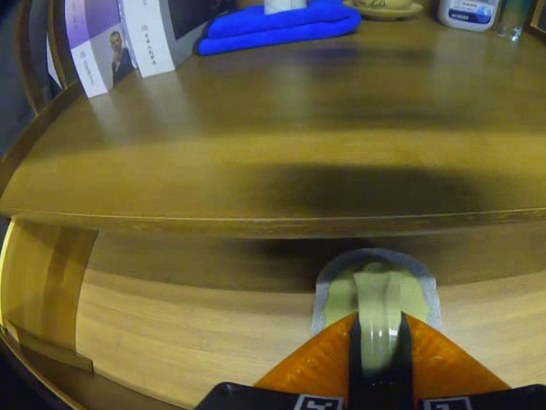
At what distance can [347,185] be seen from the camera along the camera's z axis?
0.102 m

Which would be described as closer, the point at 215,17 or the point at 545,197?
the point at 545,197

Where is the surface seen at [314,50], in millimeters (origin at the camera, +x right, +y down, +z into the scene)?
(20, -128, 192)

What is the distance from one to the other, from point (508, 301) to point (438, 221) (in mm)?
142

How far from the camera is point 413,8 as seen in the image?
0.724 ft

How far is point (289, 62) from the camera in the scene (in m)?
0.183

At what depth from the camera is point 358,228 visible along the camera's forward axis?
9.3 centimetres

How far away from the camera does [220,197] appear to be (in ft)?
0.365

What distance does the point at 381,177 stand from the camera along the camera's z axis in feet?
0.330

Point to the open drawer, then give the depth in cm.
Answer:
(182, 334), 20.2 cm

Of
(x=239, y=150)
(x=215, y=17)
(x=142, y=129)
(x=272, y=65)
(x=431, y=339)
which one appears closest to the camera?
(x=431, y=339)

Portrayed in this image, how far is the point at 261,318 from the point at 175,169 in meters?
0.129

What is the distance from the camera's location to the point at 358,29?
22.0 cm

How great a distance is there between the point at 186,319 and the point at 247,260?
0.074m

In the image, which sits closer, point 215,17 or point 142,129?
point 142,129

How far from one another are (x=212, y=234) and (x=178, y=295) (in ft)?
0.479

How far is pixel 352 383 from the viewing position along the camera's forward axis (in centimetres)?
7.8

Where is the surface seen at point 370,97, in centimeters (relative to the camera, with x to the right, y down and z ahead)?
(4.6, -6.3, 13.7)
